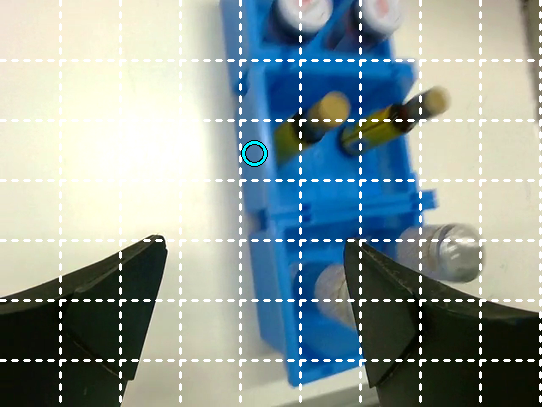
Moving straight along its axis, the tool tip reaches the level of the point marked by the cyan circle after 18.6 cm.
